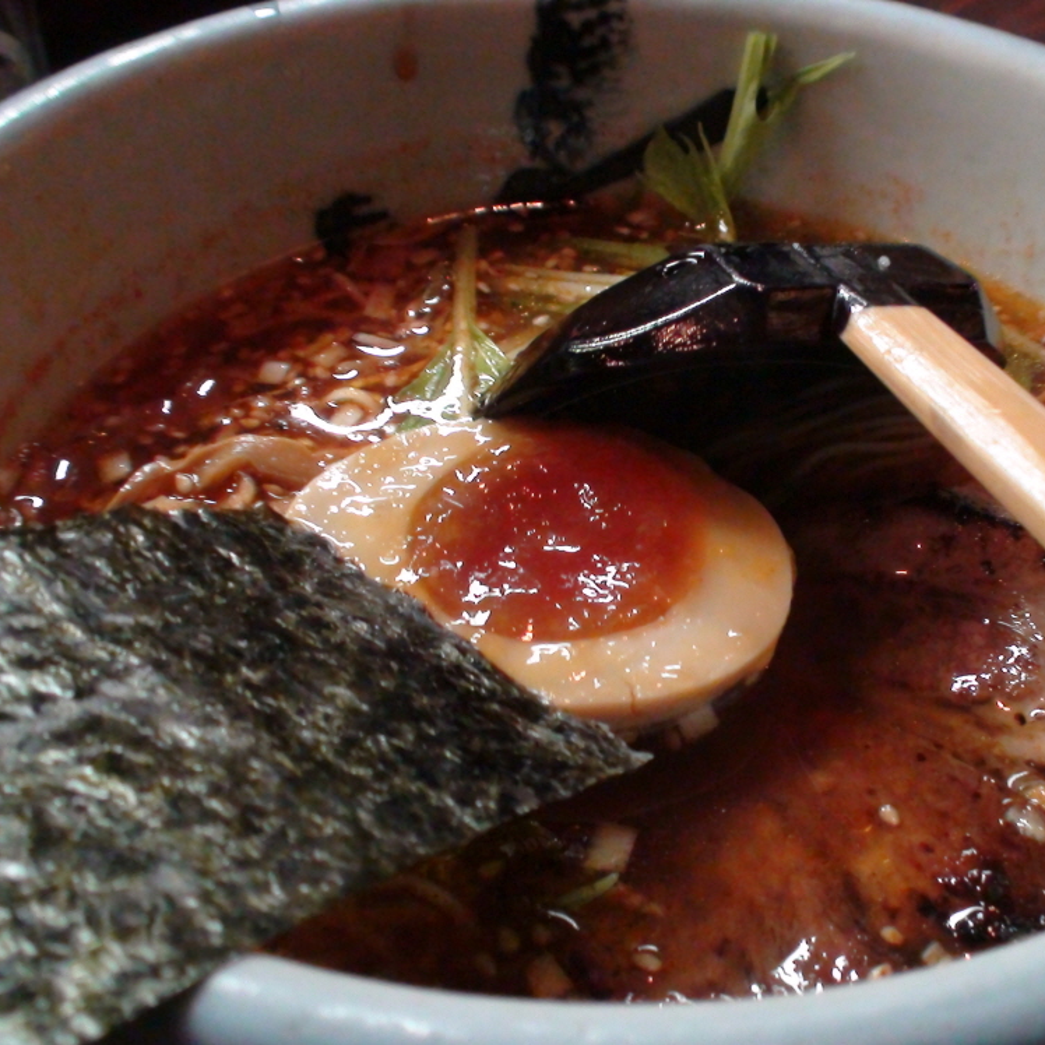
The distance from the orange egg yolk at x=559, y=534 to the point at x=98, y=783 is 0.060 m.
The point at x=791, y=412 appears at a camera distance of 0.163 m.
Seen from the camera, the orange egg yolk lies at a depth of 0.152 m.
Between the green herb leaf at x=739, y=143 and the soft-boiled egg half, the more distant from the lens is the green herb leaf.
